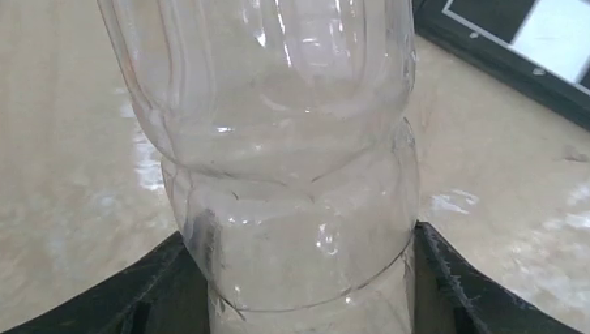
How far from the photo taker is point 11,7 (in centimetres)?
31.0

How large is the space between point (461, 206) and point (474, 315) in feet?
0.72

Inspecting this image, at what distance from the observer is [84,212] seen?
327mm

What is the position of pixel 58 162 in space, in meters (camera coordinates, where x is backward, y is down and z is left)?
(-0.324, -0.003, 0.131)

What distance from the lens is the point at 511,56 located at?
0.26 m

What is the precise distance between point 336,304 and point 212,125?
49mm

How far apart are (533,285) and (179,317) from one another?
0.24 metres

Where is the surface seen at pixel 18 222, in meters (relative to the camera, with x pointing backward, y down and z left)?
(-0.335, 0.031, 0.157)

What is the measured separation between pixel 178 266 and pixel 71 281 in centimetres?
25.5

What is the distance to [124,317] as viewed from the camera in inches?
3.38

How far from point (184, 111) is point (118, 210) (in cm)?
22.1

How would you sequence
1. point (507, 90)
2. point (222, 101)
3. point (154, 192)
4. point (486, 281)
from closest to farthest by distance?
1. point (486, 281)
2. point (222, 101)
3. point (507, 90)
4. point (154, 192)

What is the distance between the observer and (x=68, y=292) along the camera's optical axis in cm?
33.9

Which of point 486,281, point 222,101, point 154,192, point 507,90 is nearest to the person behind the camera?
point 486,281

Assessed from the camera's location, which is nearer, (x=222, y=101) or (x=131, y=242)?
(x=222, y=101)

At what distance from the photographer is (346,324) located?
0.13 metres

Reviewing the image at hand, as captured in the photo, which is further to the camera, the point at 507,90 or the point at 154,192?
the point at 154,192

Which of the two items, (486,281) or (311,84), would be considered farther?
(311,84)

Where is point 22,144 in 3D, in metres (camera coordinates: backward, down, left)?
(-0.325, -0.013, 0.151)

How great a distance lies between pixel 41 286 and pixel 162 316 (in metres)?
0.28

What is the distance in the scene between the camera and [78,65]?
31.1cm

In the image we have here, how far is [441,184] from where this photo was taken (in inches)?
11.50

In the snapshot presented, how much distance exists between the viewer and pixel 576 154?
27.8cm
